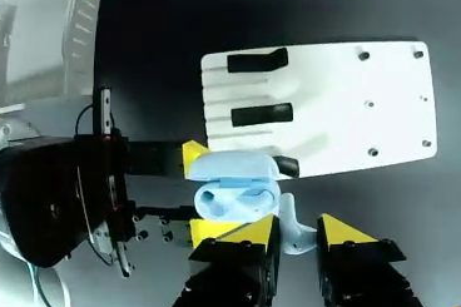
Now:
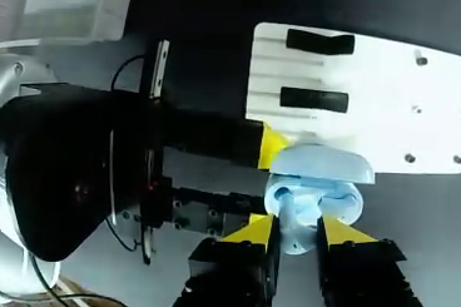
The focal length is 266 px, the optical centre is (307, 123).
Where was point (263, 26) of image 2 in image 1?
[208, 58]
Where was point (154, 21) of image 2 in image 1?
[116, 71]
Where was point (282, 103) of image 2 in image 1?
[234, 124]
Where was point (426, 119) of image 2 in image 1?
[383, 111]
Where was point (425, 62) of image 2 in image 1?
[367, 55]
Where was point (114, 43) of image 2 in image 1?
[85, 96]
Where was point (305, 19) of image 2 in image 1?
[245, 43]
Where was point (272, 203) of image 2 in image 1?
[202, 208]
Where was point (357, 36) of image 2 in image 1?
[290, 48]
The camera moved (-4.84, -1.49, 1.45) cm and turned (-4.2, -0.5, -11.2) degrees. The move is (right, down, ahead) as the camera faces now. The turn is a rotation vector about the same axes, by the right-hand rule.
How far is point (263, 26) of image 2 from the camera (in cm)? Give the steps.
Match in image 1: (208, 58)
Lens distortion: too large to triangulate
Estimated depth ≈ 27.7 cm
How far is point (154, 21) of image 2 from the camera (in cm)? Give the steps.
Match in image 1: (116, 71)
Lens distortion: too large to triangulate
Estimated depth ≈ 26.9 cm
